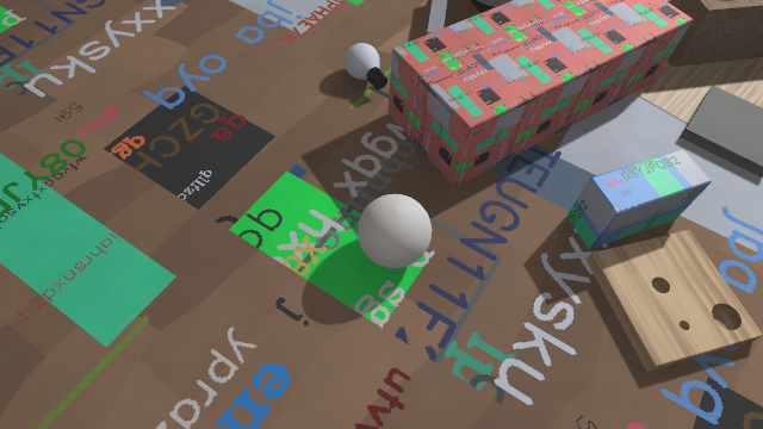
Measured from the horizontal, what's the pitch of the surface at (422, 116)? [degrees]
about 90°
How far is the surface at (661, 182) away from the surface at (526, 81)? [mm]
about 98 millimeters
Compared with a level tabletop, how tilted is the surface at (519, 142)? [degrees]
about 90°
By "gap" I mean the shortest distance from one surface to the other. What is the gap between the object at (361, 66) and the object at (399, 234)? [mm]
about 108 millimeters
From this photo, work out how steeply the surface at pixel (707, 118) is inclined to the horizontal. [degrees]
about 0°
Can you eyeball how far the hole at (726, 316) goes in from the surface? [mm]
about 7 millimeters
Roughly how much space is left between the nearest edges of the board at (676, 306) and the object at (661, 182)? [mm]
about 6 millimeters
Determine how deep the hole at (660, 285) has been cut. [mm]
about 6 millimeters
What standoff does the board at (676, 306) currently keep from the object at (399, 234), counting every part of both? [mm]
about 98 millimeters
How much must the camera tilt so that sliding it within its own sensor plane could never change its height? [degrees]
about 33°
